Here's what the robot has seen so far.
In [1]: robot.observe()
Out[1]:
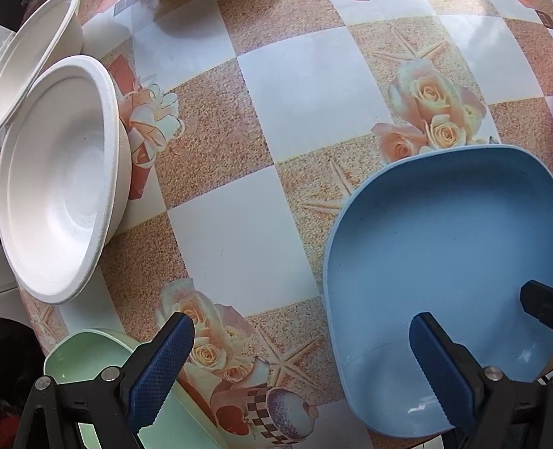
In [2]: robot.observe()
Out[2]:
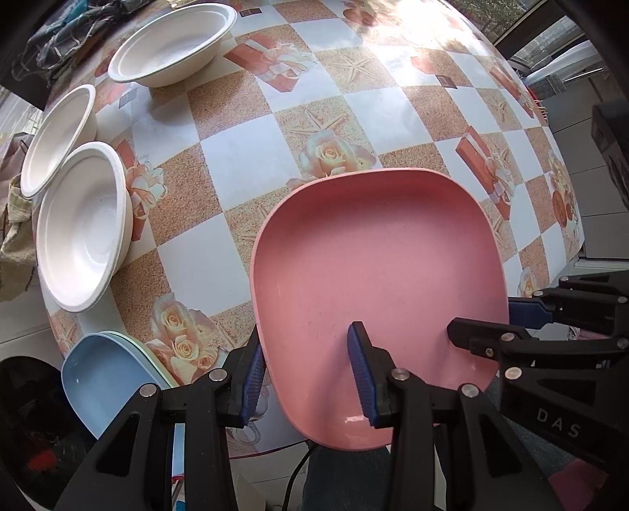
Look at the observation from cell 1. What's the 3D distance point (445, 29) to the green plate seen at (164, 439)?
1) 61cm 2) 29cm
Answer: 2)
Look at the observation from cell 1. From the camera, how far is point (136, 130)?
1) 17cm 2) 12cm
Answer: 2)
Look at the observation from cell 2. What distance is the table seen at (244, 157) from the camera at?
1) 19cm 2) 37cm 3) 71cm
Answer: 1)
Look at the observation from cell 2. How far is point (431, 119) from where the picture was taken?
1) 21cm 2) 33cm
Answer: 1)
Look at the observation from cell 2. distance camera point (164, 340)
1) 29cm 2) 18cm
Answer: 2)
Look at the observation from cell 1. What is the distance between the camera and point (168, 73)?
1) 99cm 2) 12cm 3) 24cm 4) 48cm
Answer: 2)
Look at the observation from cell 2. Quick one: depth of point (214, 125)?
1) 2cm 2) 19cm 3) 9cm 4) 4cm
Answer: 2)
